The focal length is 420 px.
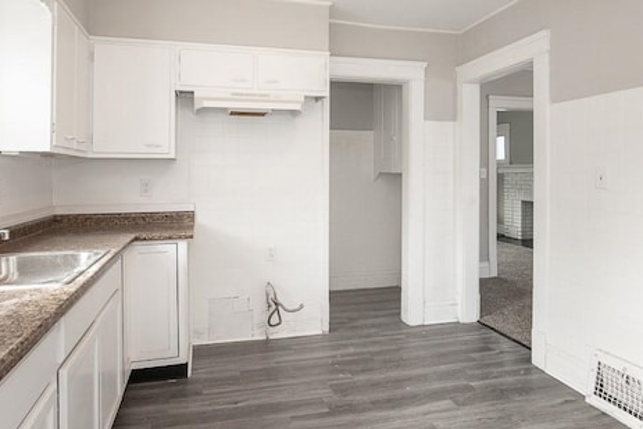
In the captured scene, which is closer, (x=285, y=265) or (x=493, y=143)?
(x=285, y=265)

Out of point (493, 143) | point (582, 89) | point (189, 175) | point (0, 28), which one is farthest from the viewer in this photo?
point (493, 143)

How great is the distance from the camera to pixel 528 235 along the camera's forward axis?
817cm

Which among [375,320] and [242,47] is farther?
[375,320]

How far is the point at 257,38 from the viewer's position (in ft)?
9.94

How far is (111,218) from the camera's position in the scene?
3.01 m

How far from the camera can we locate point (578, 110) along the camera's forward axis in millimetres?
2619

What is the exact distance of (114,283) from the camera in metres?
2.10

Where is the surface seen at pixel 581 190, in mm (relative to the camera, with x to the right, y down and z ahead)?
(1595, -153, 2639)

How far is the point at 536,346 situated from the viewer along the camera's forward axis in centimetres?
305

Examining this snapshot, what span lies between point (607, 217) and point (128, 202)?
3135mm

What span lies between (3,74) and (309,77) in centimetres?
189

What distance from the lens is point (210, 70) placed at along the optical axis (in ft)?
9.63

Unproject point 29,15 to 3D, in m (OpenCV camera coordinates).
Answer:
(-1.45, -0.99, 1.97)

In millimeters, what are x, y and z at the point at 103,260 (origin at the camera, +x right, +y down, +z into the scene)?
(-964, 199, 1836)

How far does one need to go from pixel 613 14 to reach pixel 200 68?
8.49 ft

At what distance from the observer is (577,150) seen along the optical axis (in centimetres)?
265

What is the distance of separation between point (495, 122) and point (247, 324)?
12.9 feet

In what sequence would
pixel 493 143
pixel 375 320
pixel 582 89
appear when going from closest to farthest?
pixel 582 89, pixel 375 320, pixel 493 143

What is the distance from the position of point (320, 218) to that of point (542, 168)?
1.65 metres

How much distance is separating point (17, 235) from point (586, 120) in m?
3.39

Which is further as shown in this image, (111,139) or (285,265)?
(285,265)

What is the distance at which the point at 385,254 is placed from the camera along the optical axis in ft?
16.6
